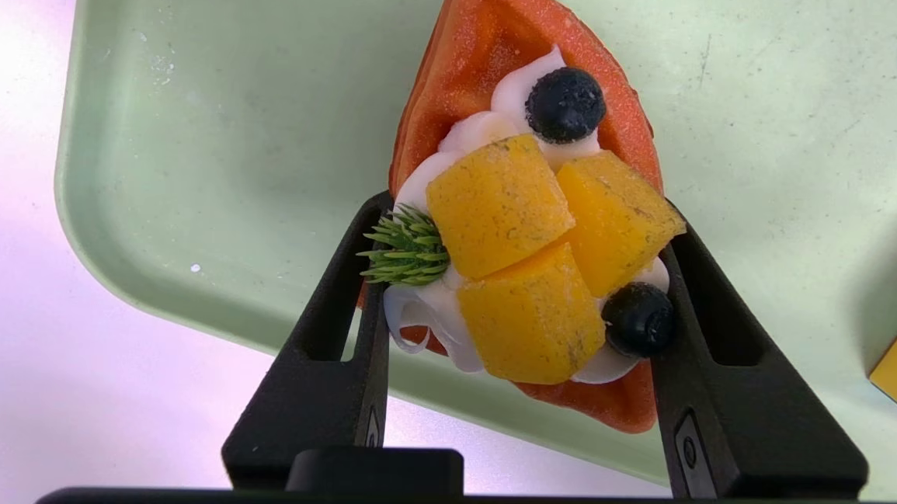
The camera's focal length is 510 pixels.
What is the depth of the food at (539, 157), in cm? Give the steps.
Actual size ≈ 7.5 cm
Opposite edges: (511, 378), (560, 5)
Size in the image = √((560 − 511)² + (378 − 5)²) = 376 px
Distance from the camera = focal length × actual size ÷ size in the image = 510 × 7.5 ÷ 376 = 10.2 cm
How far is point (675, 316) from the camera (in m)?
0.093
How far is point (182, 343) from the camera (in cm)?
17.1
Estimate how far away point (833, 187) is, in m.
0.147
